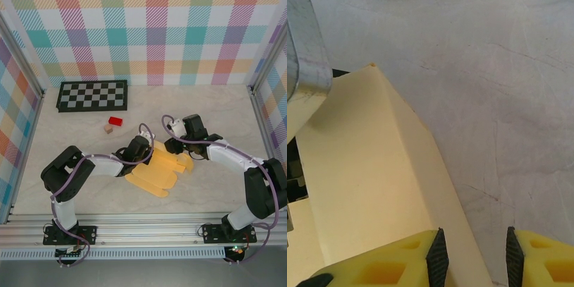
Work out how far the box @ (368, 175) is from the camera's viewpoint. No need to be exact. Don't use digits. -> Four inches.
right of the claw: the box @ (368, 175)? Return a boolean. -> False
